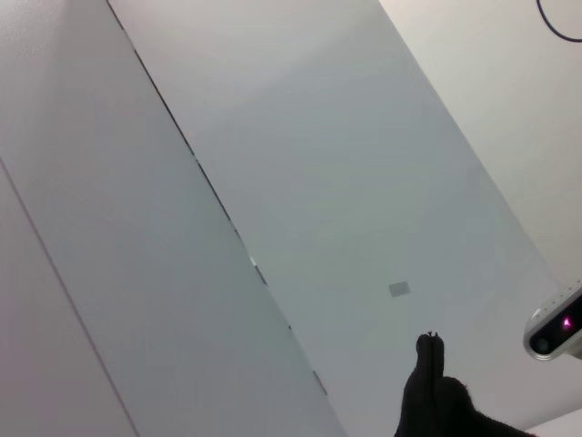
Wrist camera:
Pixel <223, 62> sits 1007 mm from the camera.
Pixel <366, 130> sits 922 mm from the camera.
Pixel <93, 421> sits 605 mm from the camera.
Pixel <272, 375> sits 885 mm from the camera.
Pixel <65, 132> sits 792 mm from the camera.
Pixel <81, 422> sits 594 mm from the camera.
